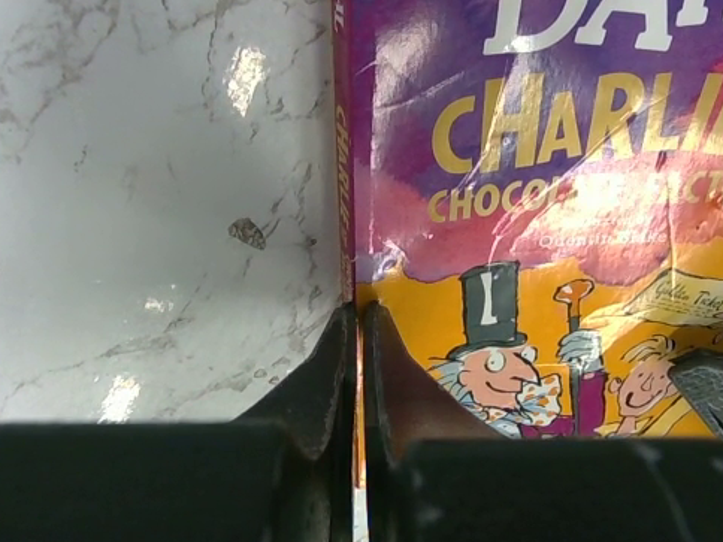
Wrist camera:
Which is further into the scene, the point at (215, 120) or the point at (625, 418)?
point at (625, 418)

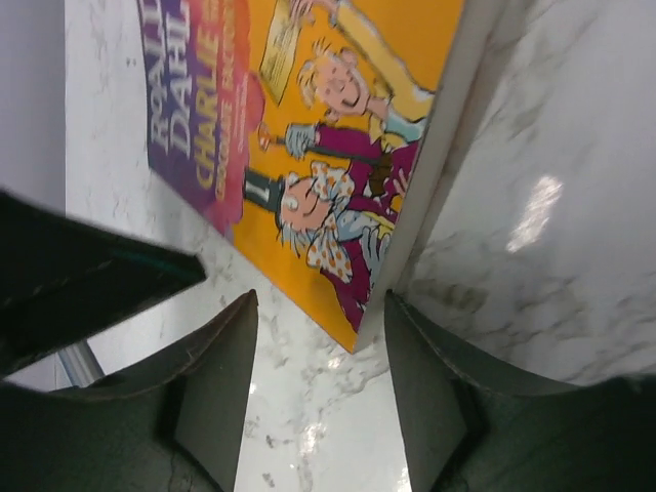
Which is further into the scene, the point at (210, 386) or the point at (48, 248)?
point at (48, 248)

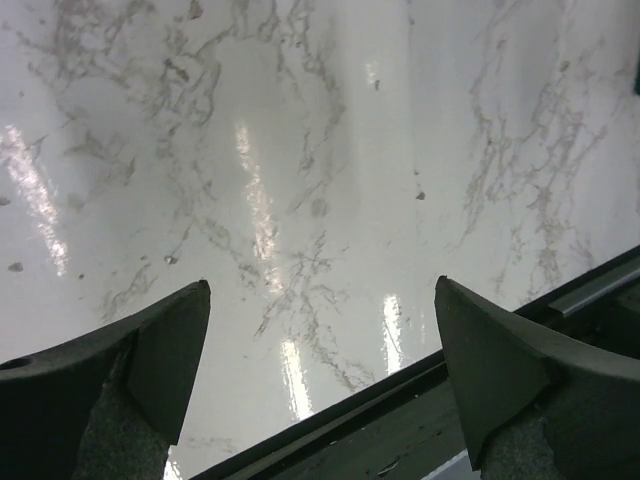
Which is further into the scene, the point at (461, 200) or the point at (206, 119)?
point at (461, 200)

